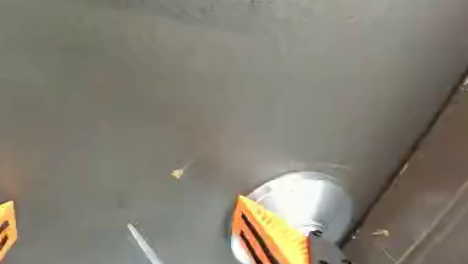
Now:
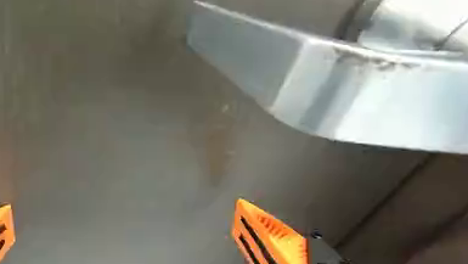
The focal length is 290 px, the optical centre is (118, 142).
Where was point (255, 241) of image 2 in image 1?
on the gripper
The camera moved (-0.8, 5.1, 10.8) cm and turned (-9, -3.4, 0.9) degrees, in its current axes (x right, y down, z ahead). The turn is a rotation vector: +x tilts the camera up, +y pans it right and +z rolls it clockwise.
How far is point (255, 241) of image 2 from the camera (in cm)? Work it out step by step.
In image 1: it moves with the camera, so can't triangulate
Depth ~ 15.6 cm
